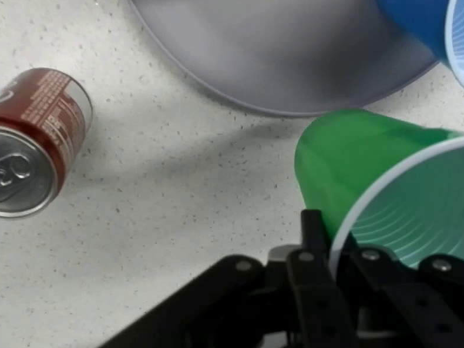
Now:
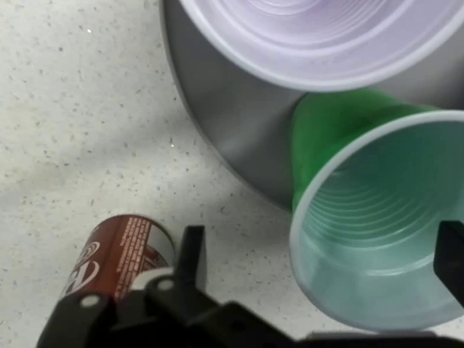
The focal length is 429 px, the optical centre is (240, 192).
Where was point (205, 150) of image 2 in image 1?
[129, 13]
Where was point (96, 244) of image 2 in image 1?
[13, 83]
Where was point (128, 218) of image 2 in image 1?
[49, 70]
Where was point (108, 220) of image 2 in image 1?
[29, 71]
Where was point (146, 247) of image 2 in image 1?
[62, 93]
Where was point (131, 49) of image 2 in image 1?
out of view
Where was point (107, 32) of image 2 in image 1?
out of view
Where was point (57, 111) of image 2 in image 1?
out of view
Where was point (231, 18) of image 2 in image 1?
out of view
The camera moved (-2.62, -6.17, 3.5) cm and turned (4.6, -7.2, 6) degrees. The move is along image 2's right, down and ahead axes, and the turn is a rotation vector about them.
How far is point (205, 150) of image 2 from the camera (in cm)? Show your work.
In image 1: (129, 13)
Lens distortion: small
Without the rotation = (129, 13) rotated by (-4.6, 7.2, -6) degrees = (172, 65)
Parallax in y = 65 - 150 = -85 px
Pixels from centre = 65 - 192 = -127 px
Depth = (focal length · move down - pixels from centre · move ahead) / parallax = (429 · (-6.17) - (-127) · 3.5) / (-85) = (-2646.93 - (-444.5)) / (-85) = -2202.43 / (-85) = 25.9 cm
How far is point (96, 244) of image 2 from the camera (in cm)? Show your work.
In image 1: (13, 83)
Lens distortion: small
Without the rotation = (13, 83) rotated by (-4.6, 7.2, -6) degrees = (73, 144)
Parallax in y = 144 - 244 = -100 px
Pixels from centre = 144 - 192 = -48 px
Depth = (focal length · move down - pixels from centre · move ahead) / parallax = (429 · (-6.17) - (-48) · 3.5) / (-100) = (-2646.93 - (-168)) / (-100) = -2478.93 / (-100) = 24.8 cm
